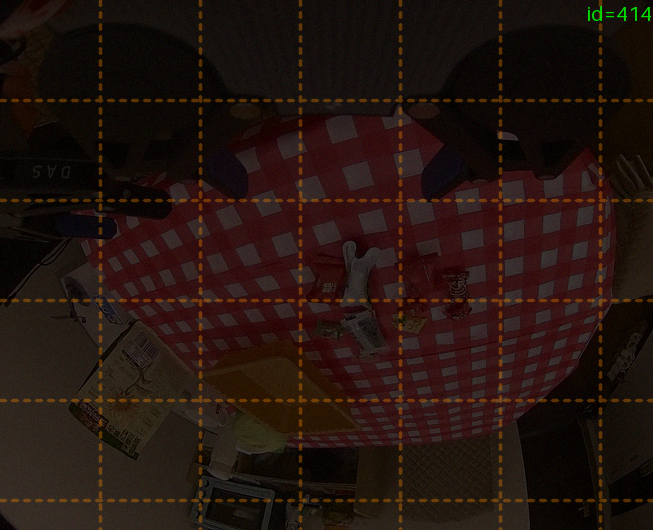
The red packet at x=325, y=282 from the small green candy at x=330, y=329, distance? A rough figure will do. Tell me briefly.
About 0.11 m apart.
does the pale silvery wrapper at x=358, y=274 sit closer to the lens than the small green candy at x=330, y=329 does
yes
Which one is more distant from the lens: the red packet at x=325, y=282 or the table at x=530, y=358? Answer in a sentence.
The table is the more distant one.
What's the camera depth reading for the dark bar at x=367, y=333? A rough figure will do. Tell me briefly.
Estimated at 0.43 m.
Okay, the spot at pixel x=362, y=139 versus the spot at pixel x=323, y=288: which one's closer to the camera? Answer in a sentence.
It's the spot at pixel x=362, y=139.
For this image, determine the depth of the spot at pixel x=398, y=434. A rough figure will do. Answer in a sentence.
That's 0.70 m.
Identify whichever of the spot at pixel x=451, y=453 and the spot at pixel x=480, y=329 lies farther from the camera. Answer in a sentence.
The spot at pixel x=451, y=453 is farther.
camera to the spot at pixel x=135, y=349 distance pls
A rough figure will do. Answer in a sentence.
It's roughly 0.51 m from the lens.
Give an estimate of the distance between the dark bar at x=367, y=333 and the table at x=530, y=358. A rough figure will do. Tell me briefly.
Approximately 0.33 m.
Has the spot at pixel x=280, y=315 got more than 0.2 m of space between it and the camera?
yes
